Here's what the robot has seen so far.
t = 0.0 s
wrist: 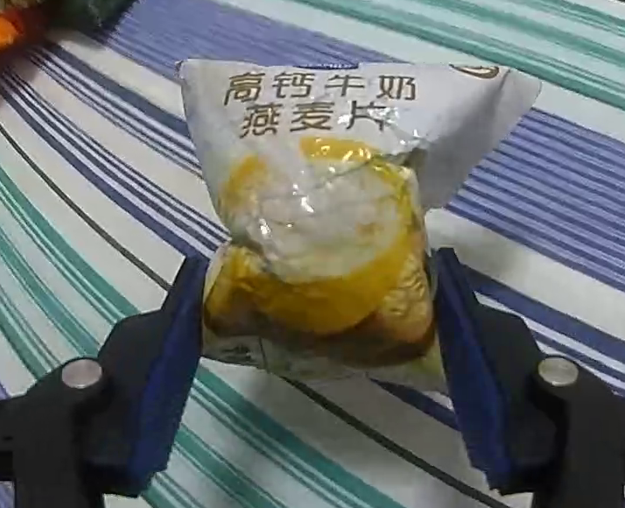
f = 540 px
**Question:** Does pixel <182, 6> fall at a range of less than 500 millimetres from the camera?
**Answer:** yes

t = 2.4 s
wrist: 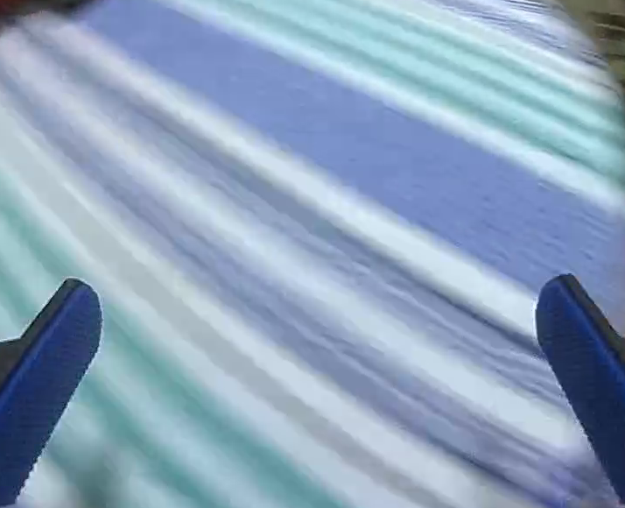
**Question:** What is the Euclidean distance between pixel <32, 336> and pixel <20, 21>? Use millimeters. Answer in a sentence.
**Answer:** The distance is about 274 millimetres.

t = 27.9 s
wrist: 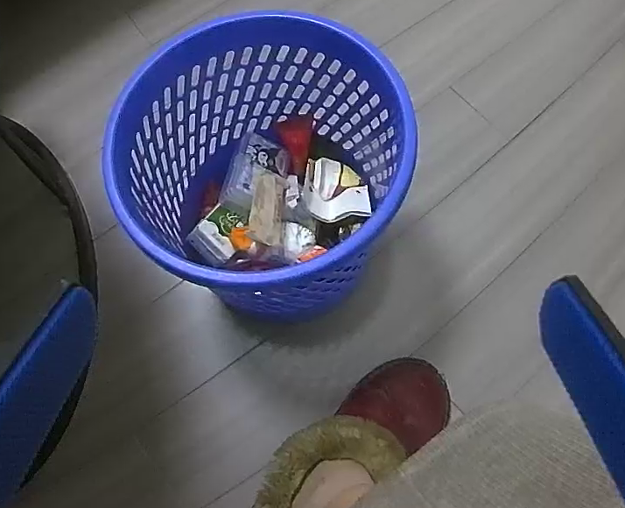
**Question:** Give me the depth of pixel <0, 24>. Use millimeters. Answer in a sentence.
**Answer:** That's 796 millimetres.

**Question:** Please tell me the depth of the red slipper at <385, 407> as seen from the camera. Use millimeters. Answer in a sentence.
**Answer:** Its depth is about 527 millimetres.

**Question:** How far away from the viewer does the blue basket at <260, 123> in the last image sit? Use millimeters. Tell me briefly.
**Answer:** Depth: 584 millimetres.

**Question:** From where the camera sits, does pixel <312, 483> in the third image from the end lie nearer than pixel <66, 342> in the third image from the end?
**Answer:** yes

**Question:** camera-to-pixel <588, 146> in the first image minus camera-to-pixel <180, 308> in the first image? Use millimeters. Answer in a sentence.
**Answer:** Pixel <588, 146> in the first image sits 67 millimetres further back.

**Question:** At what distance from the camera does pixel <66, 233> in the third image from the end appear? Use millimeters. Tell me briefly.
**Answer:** Close to 215 millimetres.

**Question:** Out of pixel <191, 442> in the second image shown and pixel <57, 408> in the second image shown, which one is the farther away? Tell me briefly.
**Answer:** Probably pixel <191, 442> in the second image shown.

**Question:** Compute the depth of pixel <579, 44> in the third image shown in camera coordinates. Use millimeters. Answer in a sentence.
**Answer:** Its depth is about 732 millimetres.

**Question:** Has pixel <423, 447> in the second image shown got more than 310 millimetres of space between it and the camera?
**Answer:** no

